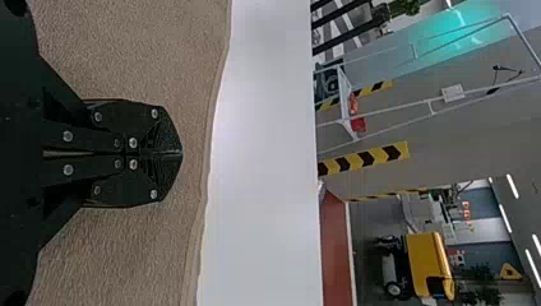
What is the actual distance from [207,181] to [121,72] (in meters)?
0.120

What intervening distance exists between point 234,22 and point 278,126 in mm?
163

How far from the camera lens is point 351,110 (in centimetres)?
211.9

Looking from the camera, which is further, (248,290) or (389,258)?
(389,258)

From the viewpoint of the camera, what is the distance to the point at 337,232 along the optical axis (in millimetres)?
2675

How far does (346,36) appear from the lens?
84.78 inches

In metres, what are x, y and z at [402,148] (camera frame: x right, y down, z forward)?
(0.926, -0.024, 2.000)

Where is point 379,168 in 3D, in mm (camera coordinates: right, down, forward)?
(851, 139, 2245)

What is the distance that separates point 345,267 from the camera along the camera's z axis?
2.631 meters

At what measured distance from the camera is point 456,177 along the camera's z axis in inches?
90.28

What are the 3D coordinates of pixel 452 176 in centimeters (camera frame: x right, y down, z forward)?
(147.4, 20.6, 228.2)

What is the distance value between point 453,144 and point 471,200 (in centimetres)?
1168.1

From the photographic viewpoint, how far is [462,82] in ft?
6.437

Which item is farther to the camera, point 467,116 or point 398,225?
point 398,225

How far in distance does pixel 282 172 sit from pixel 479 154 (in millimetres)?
2161

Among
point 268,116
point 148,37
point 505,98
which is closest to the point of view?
point 148,37

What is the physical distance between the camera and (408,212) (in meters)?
6.204

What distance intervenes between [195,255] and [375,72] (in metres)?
2.553

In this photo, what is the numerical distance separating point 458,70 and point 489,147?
593 mm

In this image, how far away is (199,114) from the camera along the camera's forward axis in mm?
283

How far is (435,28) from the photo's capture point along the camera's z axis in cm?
236.2

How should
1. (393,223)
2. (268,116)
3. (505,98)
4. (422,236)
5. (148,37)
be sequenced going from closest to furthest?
(148,37)
(268,116)
(505,98)
(422,236)
(393,223)

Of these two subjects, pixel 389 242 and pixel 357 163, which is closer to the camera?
pixel 357 163
